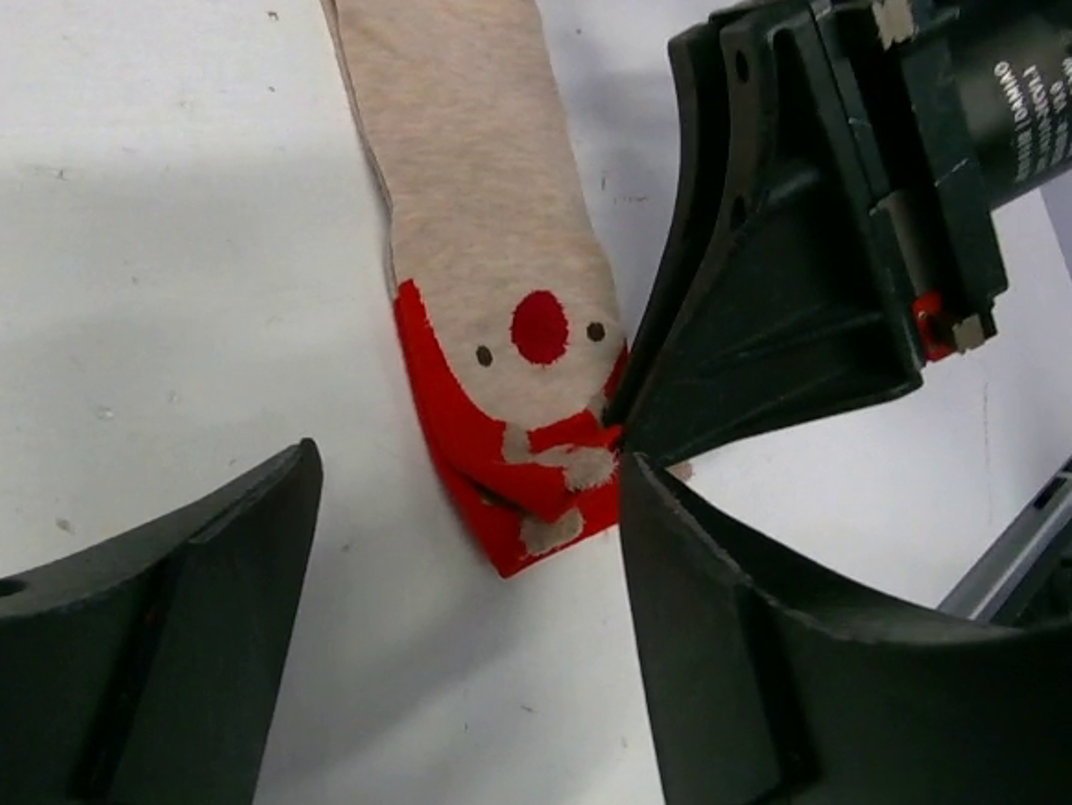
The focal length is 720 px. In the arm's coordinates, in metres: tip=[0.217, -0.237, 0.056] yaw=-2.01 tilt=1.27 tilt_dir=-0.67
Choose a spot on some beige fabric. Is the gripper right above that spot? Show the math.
Beige fabric: at (434, 15)
Spot straight below the gripper: (365, 493)
Gap right in the image ~ 0.008 m
Gap up in the image ~ 0.152 m
Image right, in the arm's axes = (cos(yaw), sin(yaw)) = (cos(-2.01), sin(-2.01)) = (-0.425, -0.905)
Image up, in the arm's axes = (-sin(yaw), cos(yaw)) = (0.905, -0.425)
Move = gap right * image right + gap up * image up = 0.008 * (-0.425, -0.905) + 0.152 * (0.905, -0.425) = (0.134, -0.072) m
Goal = tip + move = (0.217, -0.237) + (0.134, -0.072) = (0.351, -0.309) m
Length of the move = sqrt(0.134**2 + (-0.072)**2) = 0.152 m
Lined up (within 0.02 m)? 0.152 >= 0.02, so no
